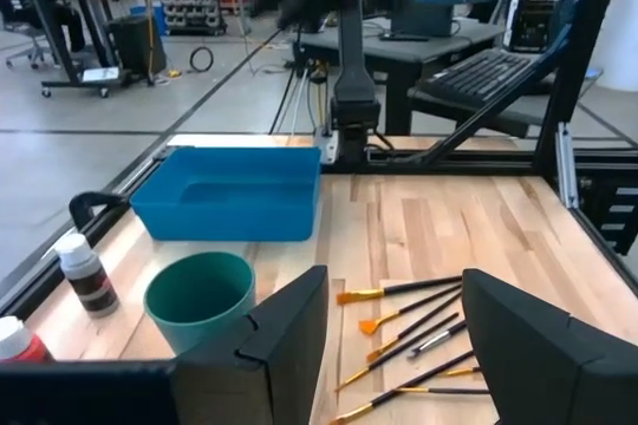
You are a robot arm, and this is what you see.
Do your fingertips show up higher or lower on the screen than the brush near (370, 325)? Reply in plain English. In the image, the fingertips appear higher than the brush near (370, 325).
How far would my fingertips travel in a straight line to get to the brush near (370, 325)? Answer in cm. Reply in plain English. 33.6 centimeters away.
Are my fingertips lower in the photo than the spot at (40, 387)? No.
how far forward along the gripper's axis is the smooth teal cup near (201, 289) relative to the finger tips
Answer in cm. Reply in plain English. 21.0 centimeters in the pointing direction.
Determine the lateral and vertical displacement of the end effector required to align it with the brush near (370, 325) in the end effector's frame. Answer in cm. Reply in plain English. The gripper should go 0.1 centimeters left and 20.6 centimeters down.
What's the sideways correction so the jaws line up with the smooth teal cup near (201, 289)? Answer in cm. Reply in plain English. I'd say 15.8 centimeters left.
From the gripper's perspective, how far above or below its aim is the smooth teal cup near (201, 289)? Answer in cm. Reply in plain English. Go 12.8 centimeters down.
